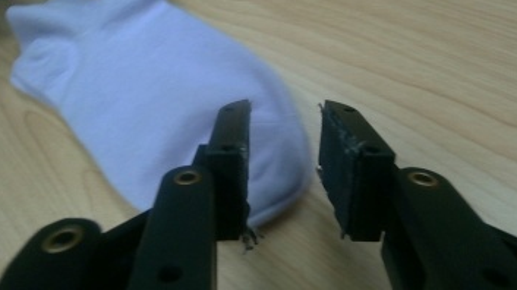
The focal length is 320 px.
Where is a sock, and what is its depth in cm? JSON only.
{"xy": [132, 68], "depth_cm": 16.5}
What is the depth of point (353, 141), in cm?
7.7
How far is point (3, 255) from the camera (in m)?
0.136
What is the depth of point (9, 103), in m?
0.181
